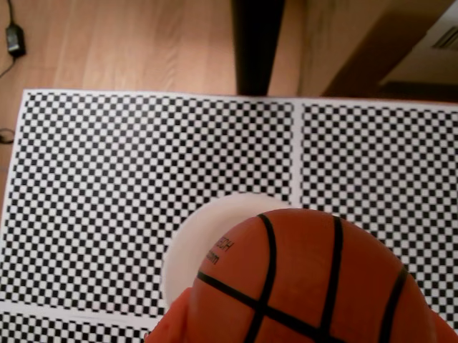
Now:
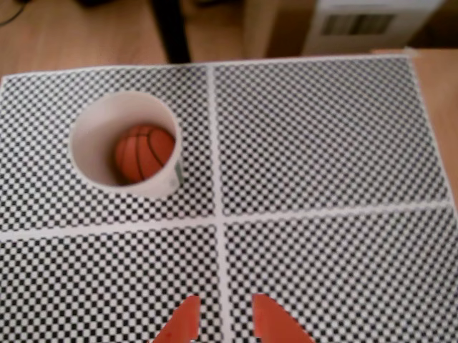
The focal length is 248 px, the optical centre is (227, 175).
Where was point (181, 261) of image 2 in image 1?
out of view
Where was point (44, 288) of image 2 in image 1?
out of view
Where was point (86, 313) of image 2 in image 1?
out of view
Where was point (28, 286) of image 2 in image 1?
out of view
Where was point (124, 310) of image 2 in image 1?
out of view
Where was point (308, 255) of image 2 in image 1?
out of view
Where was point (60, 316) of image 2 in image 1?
out of view
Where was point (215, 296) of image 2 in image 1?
out of view
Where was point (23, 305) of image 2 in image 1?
out of view
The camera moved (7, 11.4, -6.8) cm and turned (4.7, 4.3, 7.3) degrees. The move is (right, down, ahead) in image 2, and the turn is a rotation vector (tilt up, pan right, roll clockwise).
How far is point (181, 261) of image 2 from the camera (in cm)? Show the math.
Match in image 1: out of view, so can't triangulate
Estimated depth ≈ 27.0 cm
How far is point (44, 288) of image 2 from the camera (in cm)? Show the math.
Match in image 1: out of view, so can't triangulate
Estimated depth ≈ 25.8 cm
